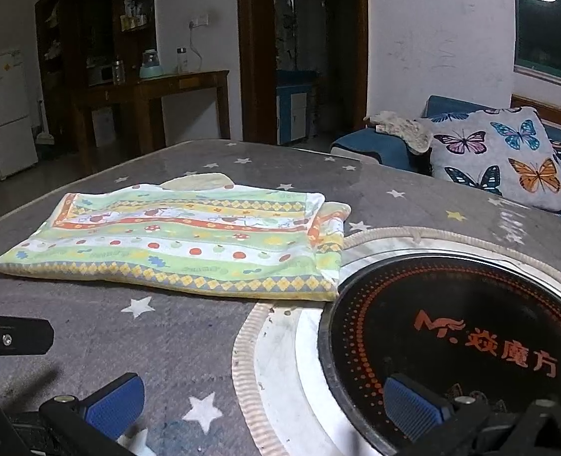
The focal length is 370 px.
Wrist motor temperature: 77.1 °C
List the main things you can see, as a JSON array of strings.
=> ["folded patterned cloth", "round black cooktop", "grey star-patterned table cover", "butterfly-print pillow", "blue seat", "wooden side table", "doorway", "gripper fingers"]
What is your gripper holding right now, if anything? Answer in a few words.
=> Nothing, it is empty.
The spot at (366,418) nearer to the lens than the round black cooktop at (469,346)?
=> yes
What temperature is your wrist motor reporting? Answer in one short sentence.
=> My wrist motor is reporting 77.1 °C.
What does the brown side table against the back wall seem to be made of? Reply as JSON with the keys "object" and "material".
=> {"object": "brown side table", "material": "wood"}
